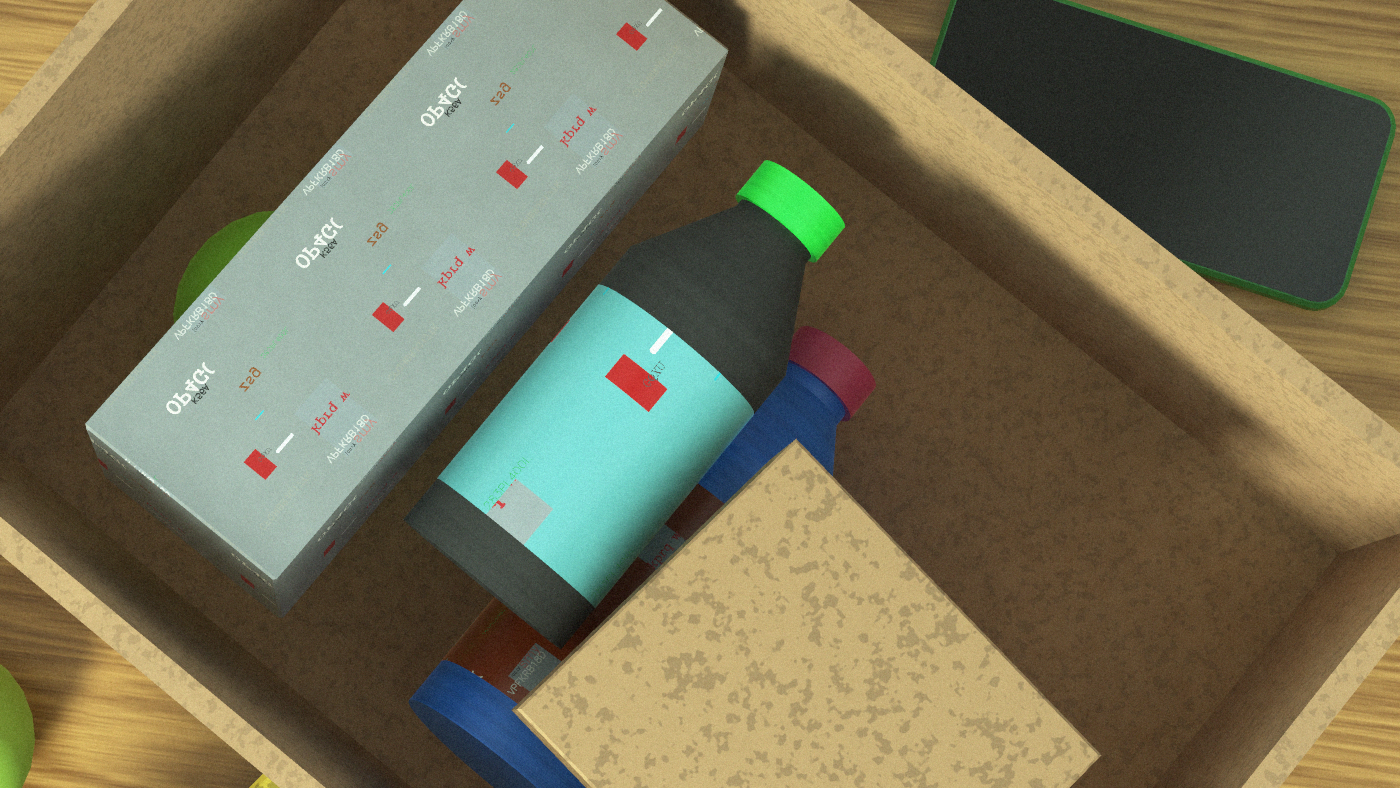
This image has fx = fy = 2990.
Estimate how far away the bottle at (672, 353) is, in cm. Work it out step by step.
Physical span ~ 14.6 cm
Endpoints: (481, 584), (810, 188)
Apparent span = sqrt((810 - 481)**2 + (584 - 188)**2) = 515 px
Depth = focal length * physical span / apparent span = 2990 * 14.6 / 515 = 84.8 cm
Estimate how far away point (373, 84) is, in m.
0.98
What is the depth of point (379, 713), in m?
0.96
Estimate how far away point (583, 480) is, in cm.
82.0
